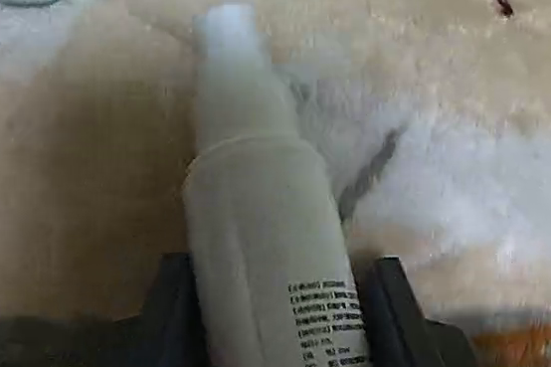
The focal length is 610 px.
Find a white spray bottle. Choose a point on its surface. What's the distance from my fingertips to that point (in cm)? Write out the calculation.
Where the fingertips would meet: at (281, 282), depth ≈ 12.9 cm
White spray bottle: at (278, 304), depth ≈ 10.1 cm
Ahead = object depth − fingertip depth = 10.1 − 12.9 = -2.8 cm
Right of the fingertips ≈ -0.1 cm
Down from the fingertips ≈ -0.4 cm
Straight-line distance = √(ahead² + right² + down²) = √((-2.8)² + (-0.1)² + (-0.4)²) = 2.8 cm
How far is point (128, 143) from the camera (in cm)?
14.1
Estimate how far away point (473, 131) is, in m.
0.144
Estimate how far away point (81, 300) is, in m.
0.122
